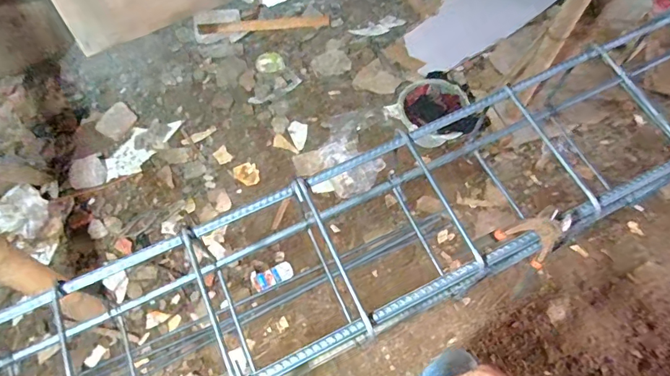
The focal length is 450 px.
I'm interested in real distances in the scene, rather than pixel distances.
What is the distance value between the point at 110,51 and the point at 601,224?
1982mm

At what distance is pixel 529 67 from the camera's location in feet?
5.139

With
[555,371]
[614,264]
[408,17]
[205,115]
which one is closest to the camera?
[555,371]

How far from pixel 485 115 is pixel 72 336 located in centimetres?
158.3

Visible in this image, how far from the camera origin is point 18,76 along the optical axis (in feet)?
6.207

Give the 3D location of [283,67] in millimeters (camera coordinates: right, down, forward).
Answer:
(-219, -511, 1903)

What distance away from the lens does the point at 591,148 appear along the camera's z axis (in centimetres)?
181.9

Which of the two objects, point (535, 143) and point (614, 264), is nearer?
point (614, 264)

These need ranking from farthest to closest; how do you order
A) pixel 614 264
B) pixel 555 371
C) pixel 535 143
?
pixel 535 143 > pixel 614 264 > pixel 555 371

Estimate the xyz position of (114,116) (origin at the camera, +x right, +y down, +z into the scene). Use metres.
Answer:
(-0.901, -0.292, 1.832)

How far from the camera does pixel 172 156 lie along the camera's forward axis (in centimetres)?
172.3

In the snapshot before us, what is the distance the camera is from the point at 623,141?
1729 mm

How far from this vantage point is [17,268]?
3.254 feet

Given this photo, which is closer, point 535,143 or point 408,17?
point 535,143

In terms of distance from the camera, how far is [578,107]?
69.77 inches

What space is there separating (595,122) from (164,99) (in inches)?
68.13

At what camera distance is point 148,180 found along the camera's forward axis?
1688mm

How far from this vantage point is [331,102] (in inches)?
73.39

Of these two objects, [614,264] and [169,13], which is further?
[169,13]

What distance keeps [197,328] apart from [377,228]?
702 mm

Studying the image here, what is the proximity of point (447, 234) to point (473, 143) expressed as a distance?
38.0cm

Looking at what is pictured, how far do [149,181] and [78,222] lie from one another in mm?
292

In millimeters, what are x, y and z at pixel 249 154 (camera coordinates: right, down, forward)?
(-326, -128, 1705)
